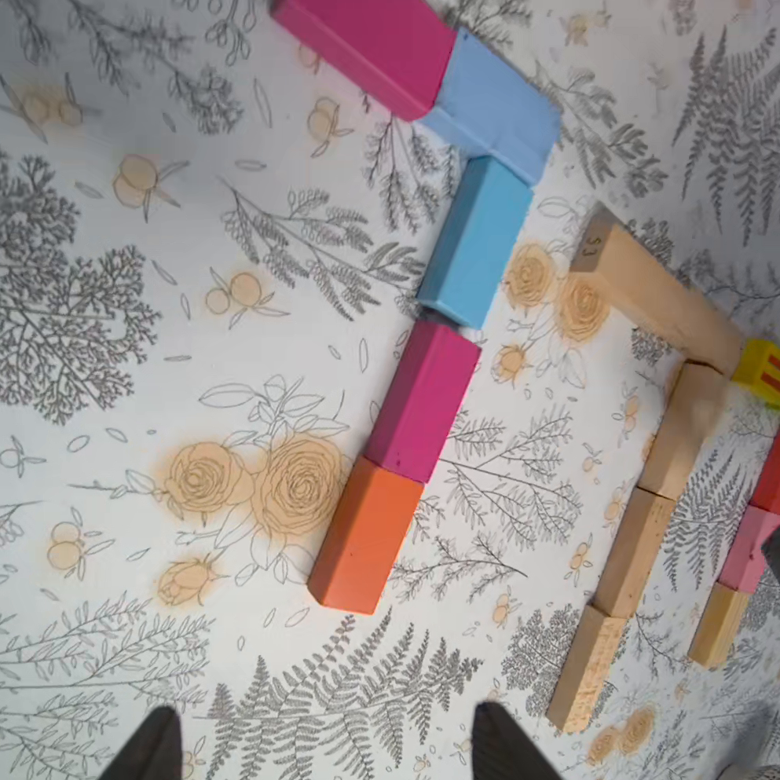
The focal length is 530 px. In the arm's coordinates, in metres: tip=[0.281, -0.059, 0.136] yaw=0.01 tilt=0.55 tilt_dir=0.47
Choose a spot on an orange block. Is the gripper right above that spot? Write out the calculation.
Orange block: pixel (377, 503)
Spot straight below the gripper: (166, 504)
Offset right in the image ≈ 0.082 m
Offset up in the image ≈ -0.009 m
Image right, in the arm's axes = (cos(yaw), sin(yaw)) = (cos(0.01), sin(0.01)) = (1.000, 0.010)
Image up, in the arm's axes = (-sin(yaw), cos(yaw)) = (-0.010, 1.000)
Move = offset right · image right + offset up · image up = 0.082 · (1.000, 0.010) + (-0.009) · (-0.010, 1.000) = (0.082, -0.008) m
Goal = tip + move = (0.281, -0.059) + (0.082, -0.008) = (0.363, -0.067) m
Length of the move = √(0.082² + (-0.008)²) = 0.082 m
Lined up (within 0.02 m)? 0.082 ≥ 0.02, so no
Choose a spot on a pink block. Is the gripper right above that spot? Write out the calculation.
Pink block: pixel (440, 357)
Spot straight below the gripper: (166, 504)
Offset right in the image ≈ 0.109 m
Offset up in the image ≈ 0.047 m
Image right, in the arm's axes = (cos(yaw), sin(yaw)) = (cos(0.01), sin(0.01)) = (1.000, 0.010)
Image up, in the arm's axes = (-sin(yaw), cos(yaw)) = (-0.010, 1.000)
Move = offset right · image right + offset up · image up = 0.109 · (1.000, 0.010) + 0.047 · (-0.010, 1.000) = (0.109, 0.048) m
Goal = tip + move = (0.281, -0.059) + (0.109, 0.048) = (0.390, -0.011) m
Length of the move = √(0.109² + 0.048²) = 0.119 m
Lined up (within 0.02 m)? 0.119 ≥ 0.02, so no
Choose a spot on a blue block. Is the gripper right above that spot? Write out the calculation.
Blue block: pixel (471, 255)
Spot straight below the gripper: (166, 504)
Offset right in the image ≈ 0.123 m
Offset up in the image ≈ 0.085 m
Image right, in the arm's axes = (cos(yaw), sin(yaw)) = (cos(0.01), sin(0.01)) = (1.000, 0.010)
Image up, in the arm's axes = (-sin(yaw), cos(yaw)) = (-0.010, 1.000)
Move = offset right · image right + offset up · image up = 0.123 · (1.000, 0.010) + 0.085 · (-0.010, 1.000) = (0.122, 0.086) m
Goal = tip + move = (0.281, -0.059) + (0.122, 0.086) = (0.403, 0.027) m
Length of the move = √(0.122² + 0.086²) = 0.149 m
Lined up (within 0.02 m)? 0.149 ≥ 0.02, so no
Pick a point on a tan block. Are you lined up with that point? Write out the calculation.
Tan block: pixel (597, 638)
Spot straight below the gripper: (166, 504)
Offset right in the image ≈ 0.247 m
Offset up in the image ≈ -0.121 m
Image right, in the arm's axes = (cos(yaw), sin(yaw)) = (cos(0.01), sin(0.01)) = (1.000, 0.010)
Image up, in the arm's axes = (-sin(yaw), cos(yaw)) = (-0.010, 1.000)
Move = offset right · image right + offset up · image up = 0.247 · (1.000, 0.010) + (-0.121) · (-0.010, 1.000) = (0.248, -0.119) m
Goal = tip + move = (0.281, -0.059) + (0.248, -0.119) = (0.529, -0.178) m
Length of the move = √(0.248² + (-0.119)²) = 0.275 m
Lined up (within 0.02 m)? 0.275 ≥ 0.02, so no
